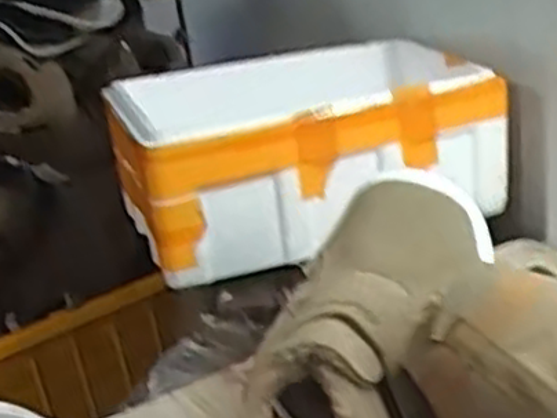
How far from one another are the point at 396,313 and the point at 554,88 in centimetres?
46.6

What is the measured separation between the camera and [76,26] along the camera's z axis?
52.12 inches

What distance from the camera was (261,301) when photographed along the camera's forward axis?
107.9 centimetres

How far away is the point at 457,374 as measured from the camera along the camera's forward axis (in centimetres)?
56.0

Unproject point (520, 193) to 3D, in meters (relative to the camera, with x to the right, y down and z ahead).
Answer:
(0.285, -0.019, 1.073)

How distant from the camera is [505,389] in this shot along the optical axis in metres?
0.558

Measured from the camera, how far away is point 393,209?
74.0cm

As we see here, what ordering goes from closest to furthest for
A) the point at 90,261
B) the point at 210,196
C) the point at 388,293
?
the point at 388,293, the point at 210,196, the point at 90,261

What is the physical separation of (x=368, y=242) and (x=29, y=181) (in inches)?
33.01

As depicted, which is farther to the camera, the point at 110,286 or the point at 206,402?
the point at 110,286

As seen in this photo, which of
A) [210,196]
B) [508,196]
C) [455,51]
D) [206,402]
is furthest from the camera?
[455,51]

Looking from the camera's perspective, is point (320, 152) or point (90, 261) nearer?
point (320, 152)

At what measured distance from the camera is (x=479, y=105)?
102.1 cm

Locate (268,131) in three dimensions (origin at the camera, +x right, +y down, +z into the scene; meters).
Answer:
(-0.010, -0.079, 0.956)

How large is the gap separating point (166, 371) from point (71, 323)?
17.47 inches

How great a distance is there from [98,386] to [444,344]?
105.2 cm

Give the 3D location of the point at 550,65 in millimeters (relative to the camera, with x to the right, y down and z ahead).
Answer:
(303, -160, 1017)

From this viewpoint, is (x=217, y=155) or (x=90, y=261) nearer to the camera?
(x=217, y=155)

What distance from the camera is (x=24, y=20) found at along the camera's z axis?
1.288 metres

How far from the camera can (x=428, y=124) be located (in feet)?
3.331

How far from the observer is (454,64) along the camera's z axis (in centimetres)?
113.6

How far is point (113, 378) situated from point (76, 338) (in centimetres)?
9.5

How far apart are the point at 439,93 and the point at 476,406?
0.513 metres
